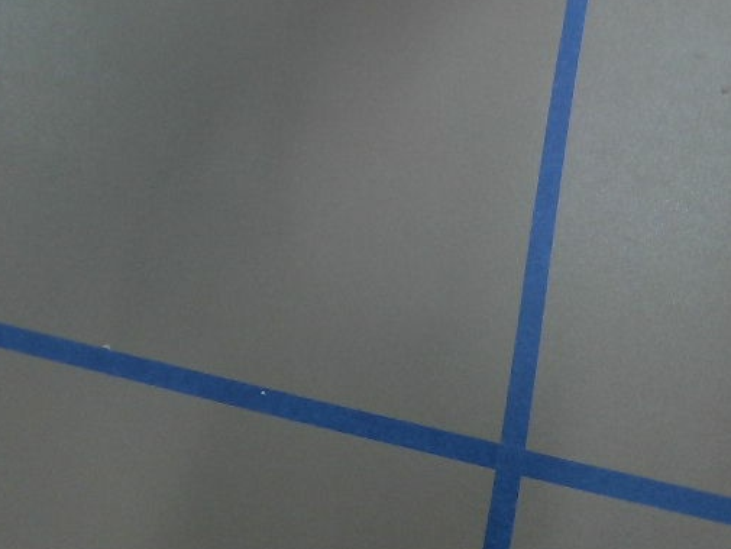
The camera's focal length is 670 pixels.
Q1. Using depth, how far is the surface at [696, 229] from the surface at [36, 459]? A rough figure will do. Use a full sentence.
A1. In the real scene, the surface at [696, 229] and the surface at [36, 459] are separated by 29cm, point to point.

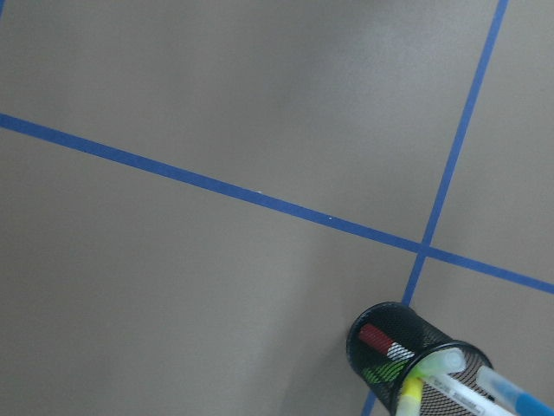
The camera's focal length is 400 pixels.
Q2. Using depth, how far is the surface at [544, 135] from the surface at [511, 206]? A rough figure will do. Use a full sentence.
A2. In the real scene, the surface at [544, 135] and the surface at [511, 206] are separated by 8cm, point to point.

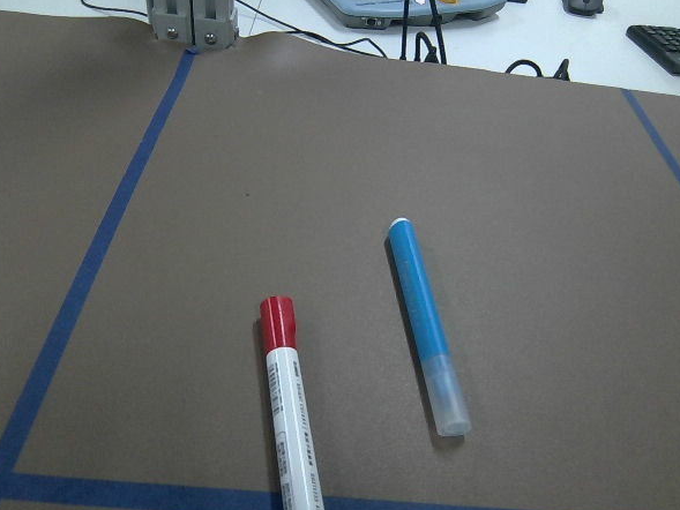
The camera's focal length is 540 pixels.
Q3. Using depth, how far is the surface at [664, 124] from the surface at [197, 290]? A rough figure will do. Use a full sentence.
A3. In the real scene, the surface at [664, 124] and the surface at [197, 290] are separated by 43cm, point to point.

